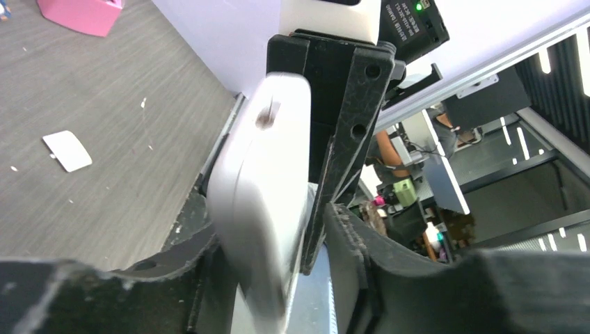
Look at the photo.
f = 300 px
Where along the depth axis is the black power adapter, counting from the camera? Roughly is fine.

22 cm

